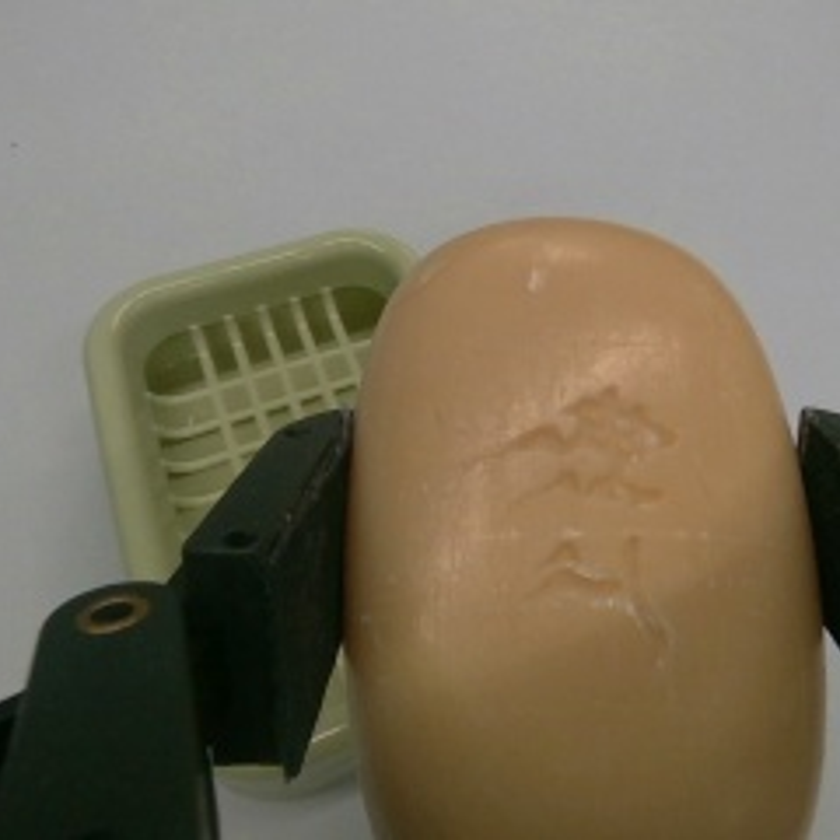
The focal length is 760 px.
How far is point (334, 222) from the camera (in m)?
0.244
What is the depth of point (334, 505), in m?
0.083
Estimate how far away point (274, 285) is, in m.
0.197
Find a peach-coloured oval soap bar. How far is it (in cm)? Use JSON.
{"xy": [586, 621], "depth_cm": 7.3}
